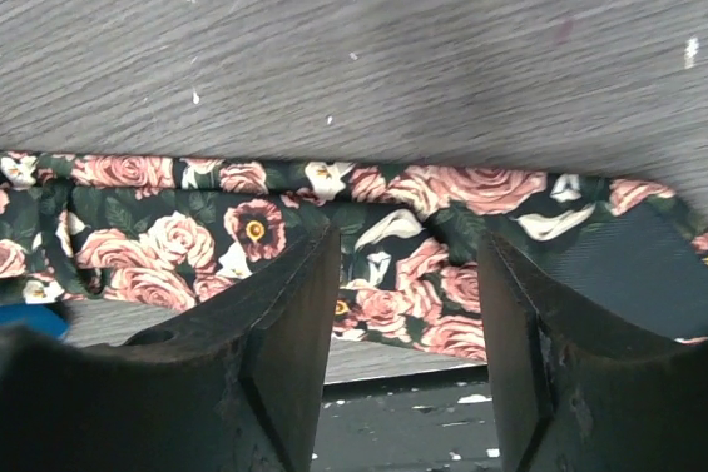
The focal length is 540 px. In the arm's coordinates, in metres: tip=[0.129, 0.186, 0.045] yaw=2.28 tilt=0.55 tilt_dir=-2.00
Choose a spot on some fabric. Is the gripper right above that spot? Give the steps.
Fabric: pixel (16, 227)
Going straight down, the gripper lands at: (431, 199)
Gap right in the image ≈ -0.165 m
Gap up in the image ≈ -0.025 m
Image right, in the arm's axes = (cos(yaw), sin(yaw)) = (cos(2.28), sin(2.28)) = (-0.651, 0.759)
Image up, in the arm's axes = (-sin(yaw), cos(yaw)) = (-0.759, -0.651)
Move = gap right * image right + gap up * image up = -0.165 * (-0.651, 0.759) + (-0.025) * (-0.759, -0.651) = (0.126, -0.109) m
Target = tip + move = (0.129, 0.186) + (0.126, -0.109) = (0.255, 0.077) m
Distance to move = sqrt(0.126^2 + (-0.109)^2) = 0.167 m
Lined up (within 0.02 m)? 0.167 >= 0.02, so no
